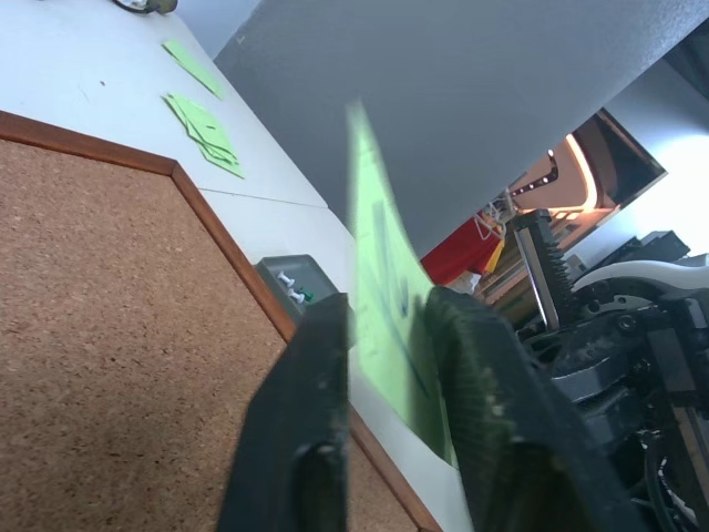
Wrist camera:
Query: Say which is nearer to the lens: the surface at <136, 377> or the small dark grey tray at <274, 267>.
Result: the surface at <136, 377>
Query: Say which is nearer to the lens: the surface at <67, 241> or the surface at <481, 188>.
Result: the surface at <67, 241>
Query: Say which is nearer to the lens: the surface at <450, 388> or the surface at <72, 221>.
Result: the surface at <450, 388>
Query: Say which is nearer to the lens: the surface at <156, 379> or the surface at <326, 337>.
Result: the surface at <326, 337>
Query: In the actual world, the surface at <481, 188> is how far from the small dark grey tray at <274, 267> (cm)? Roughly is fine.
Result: 56 centimeters
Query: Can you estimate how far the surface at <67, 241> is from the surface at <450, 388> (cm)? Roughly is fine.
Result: 17 centimeters
